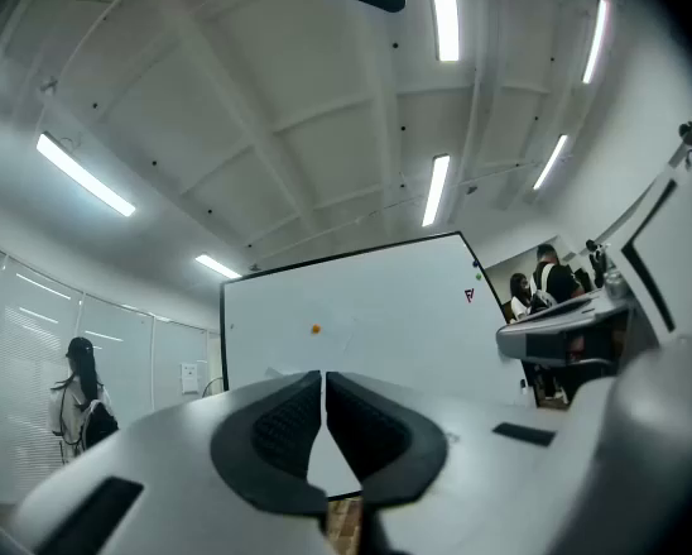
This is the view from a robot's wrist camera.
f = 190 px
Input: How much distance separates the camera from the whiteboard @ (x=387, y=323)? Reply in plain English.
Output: The whiteboard @ (x=387, y=323) appears at a camera distance of 71.7 cm.
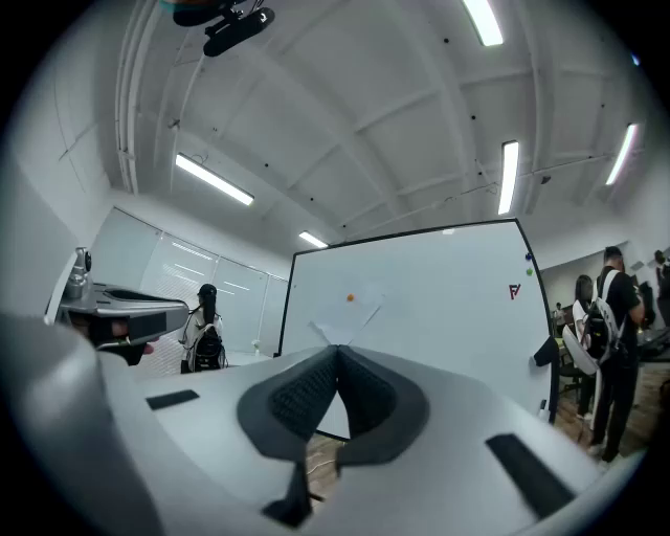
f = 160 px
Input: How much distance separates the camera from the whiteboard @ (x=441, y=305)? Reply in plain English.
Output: The whiteboard @ (x=441, y=305) appears at a camera distance of 52.4 cm.
